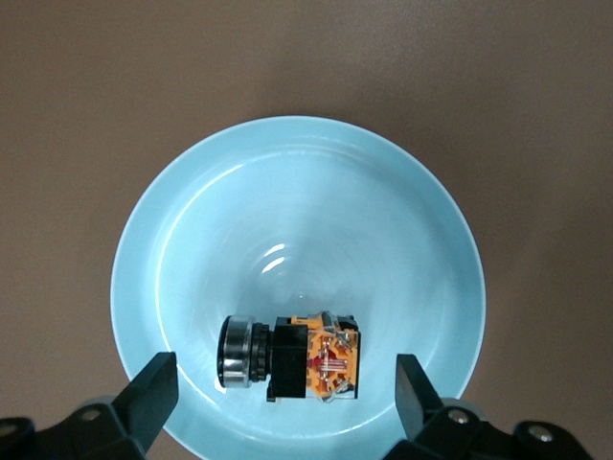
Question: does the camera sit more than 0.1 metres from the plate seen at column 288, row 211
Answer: Yes

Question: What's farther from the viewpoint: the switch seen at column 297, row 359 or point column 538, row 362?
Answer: Point column 538, row 362

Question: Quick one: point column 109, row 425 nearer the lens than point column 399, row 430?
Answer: Yes

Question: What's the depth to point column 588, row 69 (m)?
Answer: ~0.189 metres

